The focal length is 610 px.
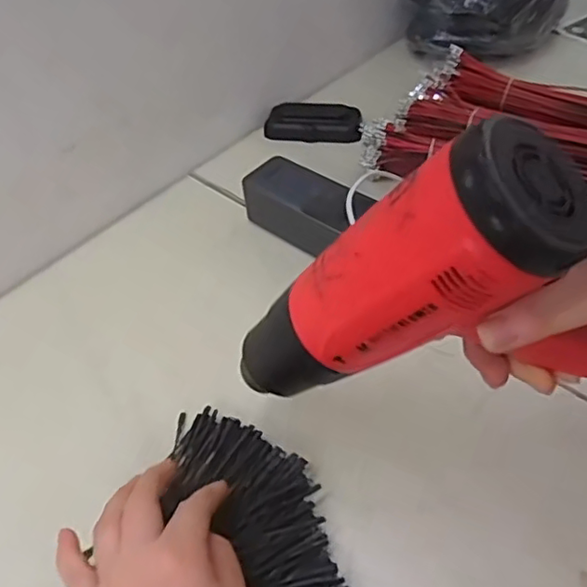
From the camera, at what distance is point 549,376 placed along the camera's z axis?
318mm

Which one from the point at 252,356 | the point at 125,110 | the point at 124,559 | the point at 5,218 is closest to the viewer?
the point at 124,559

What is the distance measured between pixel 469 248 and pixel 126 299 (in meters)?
0.386

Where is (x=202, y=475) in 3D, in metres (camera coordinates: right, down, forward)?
(-0.061, 0.122, 0.423)

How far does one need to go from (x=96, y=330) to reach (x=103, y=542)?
8.70 inches

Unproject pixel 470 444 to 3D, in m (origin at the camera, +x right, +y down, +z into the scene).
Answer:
(0.120, 0.102, 0.426)

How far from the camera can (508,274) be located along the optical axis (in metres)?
0.244

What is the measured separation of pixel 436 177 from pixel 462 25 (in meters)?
0.539

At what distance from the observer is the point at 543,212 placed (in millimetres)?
239

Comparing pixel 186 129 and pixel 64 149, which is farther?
pixel 186 129

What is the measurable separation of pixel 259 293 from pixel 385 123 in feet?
0.701

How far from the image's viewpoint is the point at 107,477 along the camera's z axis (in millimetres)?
446

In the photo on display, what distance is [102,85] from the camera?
0.556m

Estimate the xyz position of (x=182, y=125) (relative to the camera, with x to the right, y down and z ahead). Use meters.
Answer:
(-0.117, -0.178, 0.637)

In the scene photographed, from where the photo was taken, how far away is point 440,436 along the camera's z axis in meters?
0.428

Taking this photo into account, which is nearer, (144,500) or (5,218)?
(144,500)

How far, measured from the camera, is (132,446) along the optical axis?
465 millimetres

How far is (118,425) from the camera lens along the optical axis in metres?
0.477

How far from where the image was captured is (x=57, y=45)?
1.648 feet

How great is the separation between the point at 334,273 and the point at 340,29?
55.5cm

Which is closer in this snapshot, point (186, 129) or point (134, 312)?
point (134, 312)

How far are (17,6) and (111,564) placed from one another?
1.339ft

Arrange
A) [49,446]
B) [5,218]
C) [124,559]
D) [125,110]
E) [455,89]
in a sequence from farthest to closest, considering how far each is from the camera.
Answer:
[455,89] → [125,110] → [5,218] → [49,446] → [124,559]
